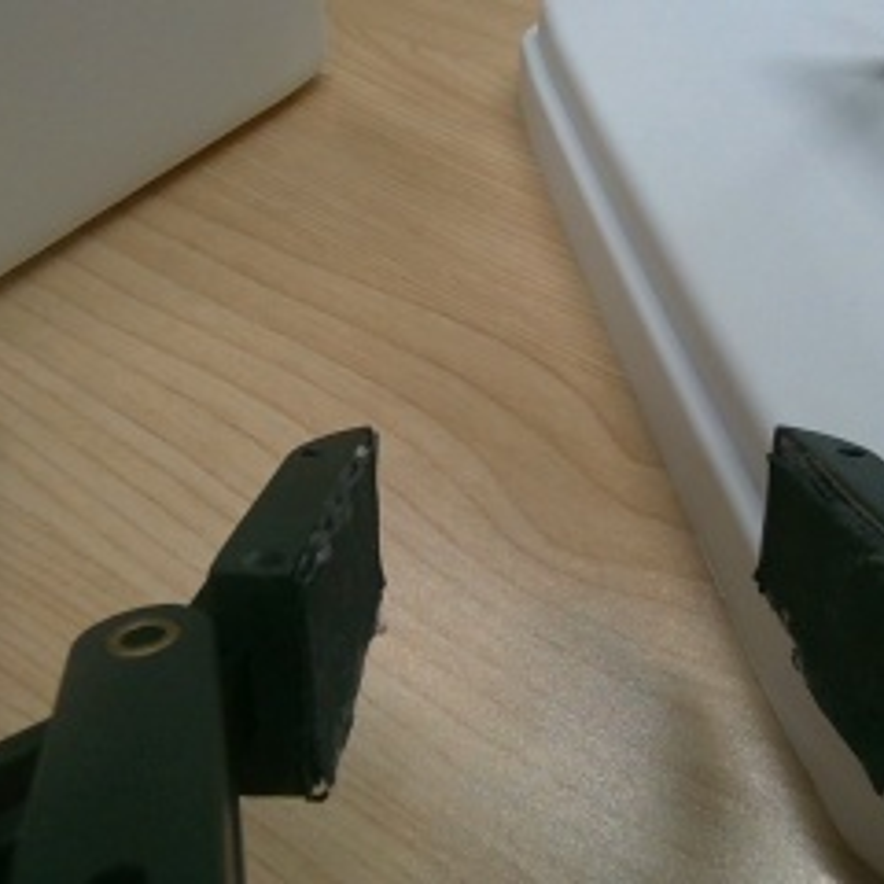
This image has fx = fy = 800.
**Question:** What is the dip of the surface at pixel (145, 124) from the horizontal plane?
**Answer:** Around 87°.

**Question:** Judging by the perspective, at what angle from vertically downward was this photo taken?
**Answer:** Around 38°.

